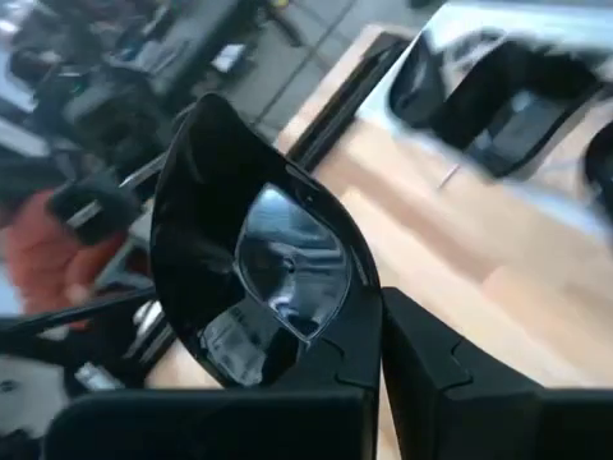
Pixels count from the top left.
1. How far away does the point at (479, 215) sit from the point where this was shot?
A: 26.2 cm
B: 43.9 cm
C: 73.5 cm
B
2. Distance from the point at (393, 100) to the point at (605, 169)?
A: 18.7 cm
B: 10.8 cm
A
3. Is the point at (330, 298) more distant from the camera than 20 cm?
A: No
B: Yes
A
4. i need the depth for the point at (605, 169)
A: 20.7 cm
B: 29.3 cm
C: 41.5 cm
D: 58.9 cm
A
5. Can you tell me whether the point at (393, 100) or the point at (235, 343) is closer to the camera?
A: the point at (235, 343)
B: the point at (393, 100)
A
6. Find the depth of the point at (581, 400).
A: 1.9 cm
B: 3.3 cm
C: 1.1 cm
B
